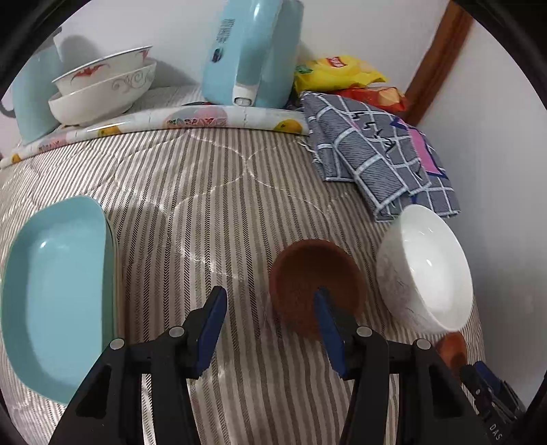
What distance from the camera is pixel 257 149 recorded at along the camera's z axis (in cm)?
23.6

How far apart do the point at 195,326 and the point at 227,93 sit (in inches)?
11.21

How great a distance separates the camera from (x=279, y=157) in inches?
9.27

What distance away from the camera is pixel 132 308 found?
12.1cm

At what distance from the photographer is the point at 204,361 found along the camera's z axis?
2.76 inches

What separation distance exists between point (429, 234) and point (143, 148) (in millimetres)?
334

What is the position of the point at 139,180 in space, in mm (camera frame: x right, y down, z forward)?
(-132, -58, 177)

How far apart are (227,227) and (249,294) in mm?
59

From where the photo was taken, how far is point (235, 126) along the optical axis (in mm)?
239

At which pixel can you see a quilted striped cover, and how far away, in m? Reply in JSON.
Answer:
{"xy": [212, 191], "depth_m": 0.189}

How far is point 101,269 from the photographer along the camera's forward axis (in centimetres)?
8.4

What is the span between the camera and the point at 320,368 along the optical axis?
0.427 feet

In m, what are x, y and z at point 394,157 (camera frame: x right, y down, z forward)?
(0.178, -0.115, 0.246)

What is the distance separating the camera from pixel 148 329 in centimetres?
11.8

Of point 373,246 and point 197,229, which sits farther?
point 373,246

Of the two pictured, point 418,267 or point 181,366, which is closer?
point 181,366

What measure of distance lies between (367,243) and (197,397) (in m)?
0.204

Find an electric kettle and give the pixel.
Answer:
[253, 51]

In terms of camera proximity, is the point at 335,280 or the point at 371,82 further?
the point at 371,82
